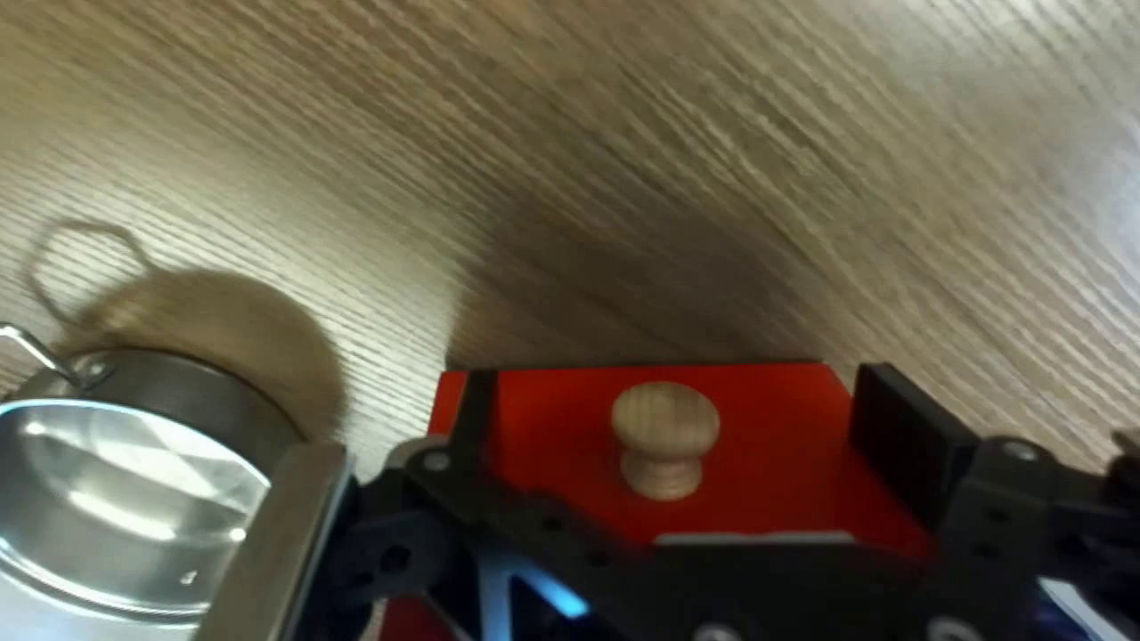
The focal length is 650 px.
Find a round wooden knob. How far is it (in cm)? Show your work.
Location: (664, 423)
Edges: (665, 381), (665, 501)
Apparent size = 501 - 381 = 120 px
True size: about 2.9 cm
Depth = focal length * true size / apparent size = 650 * 2.9 / 120 = 15.7 cm
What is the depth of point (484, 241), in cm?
17.9
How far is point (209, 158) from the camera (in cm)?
16.6
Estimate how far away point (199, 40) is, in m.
0.151
